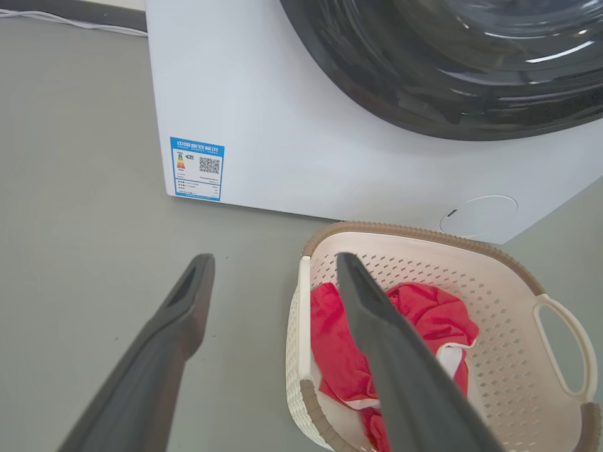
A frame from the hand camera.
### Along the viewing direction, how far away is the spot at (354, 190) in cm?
48

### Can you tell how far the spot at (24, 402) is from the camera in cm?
30

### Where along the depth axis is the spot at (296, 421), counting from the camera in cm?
33

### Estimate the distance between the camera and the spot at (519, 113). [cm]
34

